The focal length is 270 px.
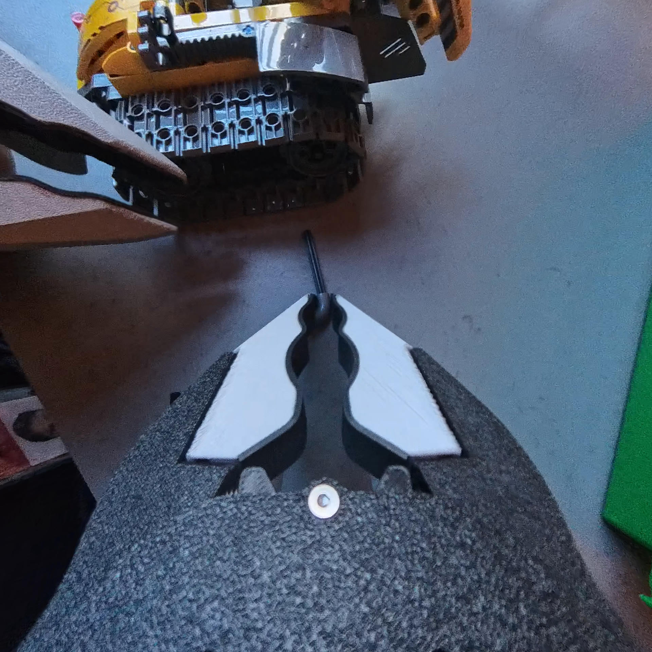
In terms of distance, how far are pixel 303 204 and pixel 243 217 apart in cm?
3.8

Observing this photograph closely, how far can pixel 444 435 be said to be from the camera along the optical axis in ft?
0.224

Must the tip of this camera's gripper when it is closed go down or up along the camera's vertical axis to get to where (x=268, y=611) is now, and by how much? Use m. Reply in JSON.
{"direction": "down", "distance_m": 0.055}

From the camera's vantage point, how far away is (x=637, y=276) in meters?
0.150

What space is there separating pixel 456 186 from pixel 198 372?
0.185 meters

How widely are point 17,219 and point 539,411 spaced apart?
232mm

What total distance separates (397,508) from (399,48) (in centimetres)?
18.7

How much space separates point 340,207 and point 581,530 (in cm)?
20.4

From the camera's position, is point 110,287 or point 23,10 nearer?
point 110,287

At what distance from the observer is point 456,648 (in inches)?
1.44

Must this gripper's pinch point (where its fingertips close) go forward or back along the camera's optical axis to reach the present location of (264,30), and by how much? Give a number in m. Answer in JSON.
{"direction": "back", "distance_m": 0.048}

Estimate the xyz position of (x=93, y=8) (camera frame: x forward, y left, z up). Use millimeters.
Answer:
(129, 110, 149)

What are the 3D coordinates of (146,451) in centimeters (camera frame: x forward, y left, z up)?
(6.4, 4.2, -2.9)

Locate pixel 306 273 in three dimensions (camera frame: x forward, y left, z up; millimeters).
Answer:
(158, 11, 30)

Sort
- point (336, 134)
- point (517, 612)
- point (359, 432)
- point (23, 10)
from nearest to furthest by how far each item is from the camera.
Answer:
point (517, 612), point (359, 432), point (336, 134), point (23, 10)

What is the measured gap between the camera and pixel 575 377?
0.142 metres

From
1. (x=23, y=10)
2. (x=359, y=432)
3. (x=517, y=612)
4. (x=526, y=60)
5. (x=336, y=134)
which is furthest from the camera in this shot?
(x=23, y=10)

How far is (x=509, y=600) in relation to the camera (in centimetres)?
4.0

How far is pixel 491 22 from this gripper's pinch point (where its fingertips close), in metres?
0.225

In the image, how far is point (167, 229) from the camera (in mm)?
118

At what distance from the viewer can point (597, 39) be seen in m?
0.180

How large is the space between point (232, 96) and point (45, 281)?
0.151 meters

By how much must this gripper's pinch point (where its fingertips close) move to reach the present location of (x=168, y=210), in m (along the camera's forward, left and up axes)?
(0.006, 0.091, 0.053)

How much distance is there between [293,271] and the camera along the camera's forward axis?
159 mm

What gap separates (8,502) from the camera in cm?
16.4

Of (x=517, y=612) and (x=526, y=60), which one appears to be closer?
(x=517, y=612)

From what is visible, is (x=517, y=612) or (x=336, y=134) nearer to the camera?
(x=517, y=612)
